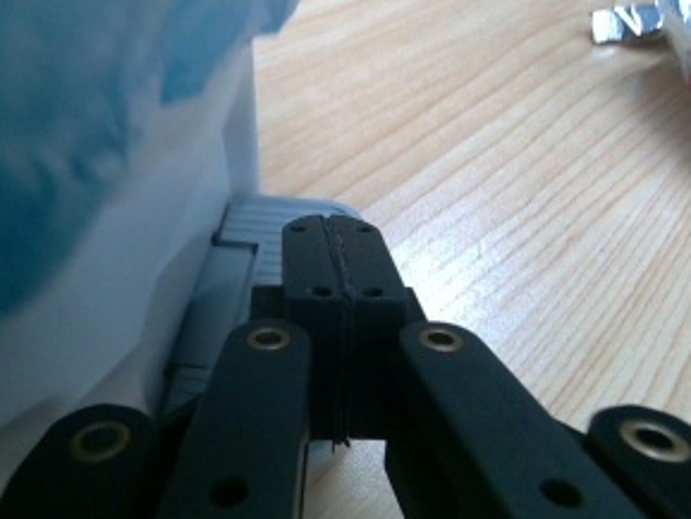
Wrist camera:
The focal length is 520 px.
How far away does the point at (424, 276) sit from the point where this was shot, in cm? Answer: 16.4 cm
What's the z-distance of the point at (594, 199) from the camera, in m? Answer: 0.187 m
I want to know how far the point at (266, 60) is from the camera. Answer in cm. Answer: 23.1 cm
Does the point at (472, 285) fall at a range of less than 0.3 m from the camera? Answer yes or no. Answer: Yes
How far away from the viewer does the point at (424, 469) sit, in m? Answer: 0.070 m
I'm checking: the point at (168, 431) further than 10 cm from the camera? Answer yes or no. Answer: No
